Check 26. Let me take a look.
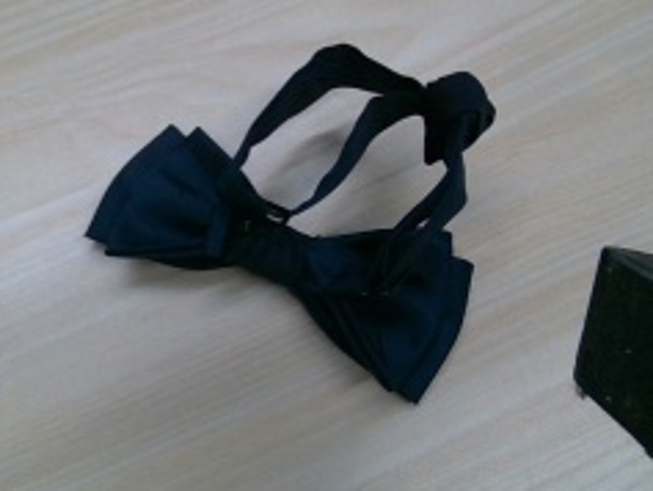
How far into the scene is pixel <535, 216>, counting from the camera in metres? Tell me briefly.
The z-distance from the camera to pixel <535, 216> is 0.210 m.
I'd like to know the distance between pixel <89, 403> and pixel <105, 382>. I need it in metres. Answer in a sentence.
Measured point to point, pixel <89, 403> and pixel <105, 382> are 0.008 m apart.
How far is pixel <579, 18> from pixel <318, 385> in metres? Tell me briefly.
As the crow flies, pixel <579, 18> to pixel <318, 385> is 0.167 m.
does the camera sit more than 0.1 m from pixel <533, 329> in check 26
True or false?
true
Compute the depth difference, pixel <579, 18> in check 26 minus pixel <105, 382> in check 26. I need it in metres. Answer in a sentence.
Along the optical axis, pixel <579, 18> in check 26 is offset behind pixel <105, 382> in check 26 by 0.061 m.
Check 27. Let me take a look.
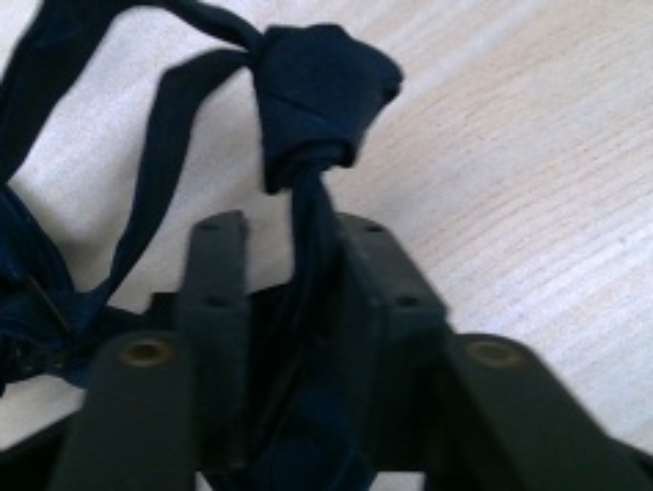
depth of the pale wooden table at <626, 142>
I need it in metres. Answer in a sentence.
As far as I can tell, the pale wooden table at <626, 142> is 0.133 m from the camera.
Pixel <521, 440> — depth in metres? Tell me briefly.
The camera is separated from pixel <521, 440> by 0.063 m.
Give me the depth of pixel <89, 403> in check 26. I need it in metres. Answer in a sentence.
Relative to the camera, pixel <89, 403> in check 26 sits at a depth of 0.174 m.
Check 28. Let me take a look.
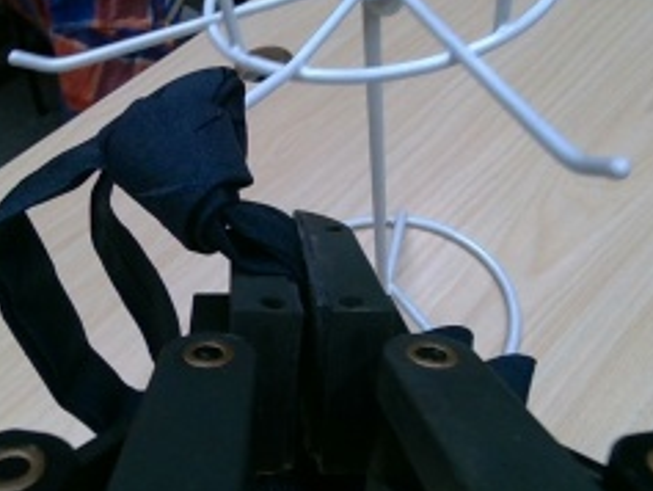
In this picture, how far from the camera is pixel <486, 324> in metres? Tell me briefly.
Pixel <486, 324> appears at a camera distance of 0.333 m.
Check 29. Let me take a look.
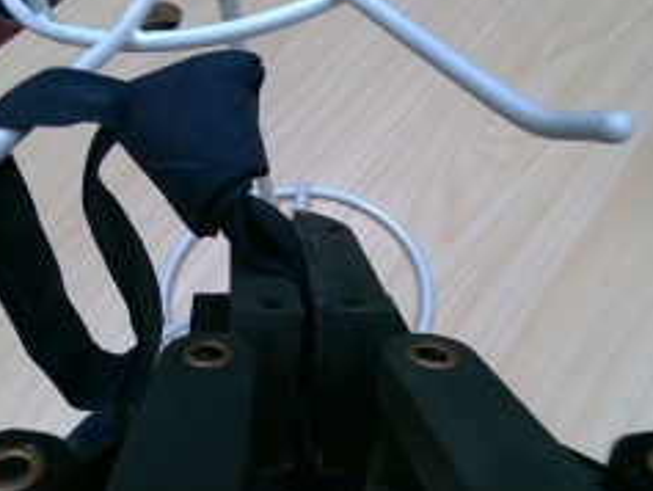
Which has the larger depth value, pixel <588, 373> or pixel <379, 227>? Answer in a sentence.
Of pixel <588, 373> and pixel <379, 227>, the one farther from the camera is pixel <379, 227>.
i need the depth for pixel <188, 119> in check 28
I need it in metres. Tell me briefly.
Pixel <188, 119> in check 28 is at a depth of 0.112 m.
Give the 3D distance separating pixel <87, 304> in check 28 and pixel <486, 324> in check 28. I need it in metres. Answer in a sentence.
Between pixel <87, 304> in check 28 and pixel <486, 324> in check 28, the distance is 0.236 m.
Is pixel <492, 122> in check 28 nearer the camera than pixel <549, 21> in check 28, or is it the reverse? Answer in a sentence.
Between pixel <549, 21> in check 28 and pixel <492, 122> in check 28, the nearer to the camera turns out to be pixel <492, 122> in check 28.
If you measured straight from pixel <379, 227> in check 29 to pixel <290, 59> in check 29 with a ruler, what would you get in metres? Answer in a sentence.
The estimated distance from pixel <290, 59> in check 29 to pixel <379, 227> in check 29 is 0.149 m.
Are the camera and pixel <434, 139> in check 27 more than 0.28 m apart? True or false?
false
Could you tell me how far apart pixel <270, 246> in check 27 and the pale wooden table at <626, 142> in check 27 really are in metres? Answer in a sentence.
Pixel <270, 246> in check 27 and the pale wooden table at <626, 142> in check 27 are 0.076 m apart.
